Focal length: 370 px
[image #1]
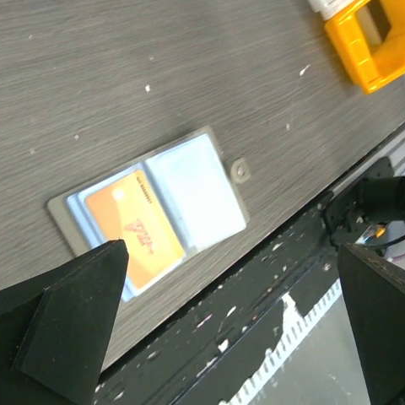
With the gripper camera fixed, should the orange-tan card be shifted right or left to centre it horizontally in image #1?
right
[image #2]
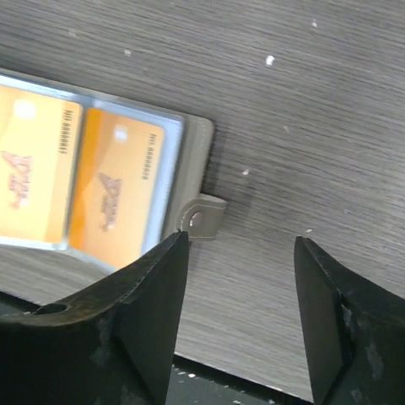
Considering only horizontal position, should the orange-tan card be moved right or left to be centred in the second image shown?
right
